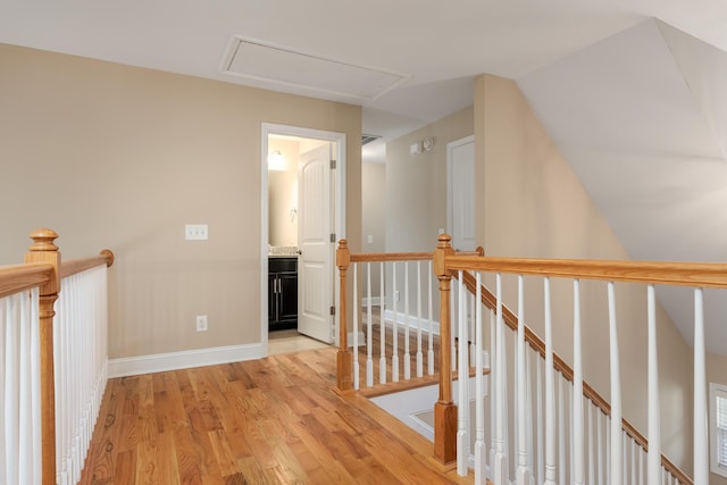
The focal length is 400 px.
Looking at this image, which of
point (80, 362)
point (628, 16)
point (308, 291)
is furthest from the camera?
point (308, 291)

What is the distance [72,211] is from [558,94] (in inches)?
155

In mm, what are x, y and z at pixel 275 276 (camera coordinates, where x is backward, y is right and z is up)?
(-4613, -1008, -390)

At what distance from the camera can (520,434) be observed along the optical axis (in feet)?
4.87

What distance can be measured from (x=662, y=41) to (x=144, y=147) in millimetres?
3733

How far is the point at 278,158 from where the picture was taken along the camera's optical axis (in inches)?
210

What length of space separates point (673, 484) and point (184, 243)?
4.45m

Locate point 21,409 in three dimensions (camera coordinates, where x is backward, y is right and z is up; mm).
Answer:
(-1021, -868, -423)

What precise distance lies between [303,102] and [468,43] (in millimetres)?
1601

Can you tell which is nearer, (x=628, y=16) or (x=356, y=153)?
(x=628, y=16)

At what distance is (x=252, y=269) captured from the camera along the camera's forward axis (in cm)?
353

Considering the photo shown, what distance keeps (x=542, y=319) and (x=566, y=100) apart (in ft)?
6.23

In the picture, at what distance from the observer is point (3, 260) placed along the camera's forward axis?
272 centimetres

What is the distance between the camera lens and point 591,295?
4.10 meters

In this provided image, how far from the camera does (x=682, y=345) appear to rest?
15.7 ft

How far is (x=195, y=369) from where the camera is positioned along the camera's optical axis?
3207 mm

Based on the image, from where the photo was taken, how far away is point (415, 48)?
9.49 ft

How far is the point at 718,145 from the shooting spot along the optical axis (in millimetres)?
2920

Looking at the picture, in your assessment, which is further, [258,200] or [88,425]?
[258,200]

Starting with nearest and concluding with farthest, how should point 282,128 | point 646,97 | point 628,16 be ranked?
point 628,16 < point 646,97 < point 282,128

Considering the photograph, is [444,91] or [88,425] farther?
[444,91]

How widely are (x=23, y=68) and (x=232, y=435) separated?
2870 mm

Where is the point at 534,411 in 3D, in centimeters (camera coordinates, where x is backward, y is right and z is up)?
(-317, 135, -133)
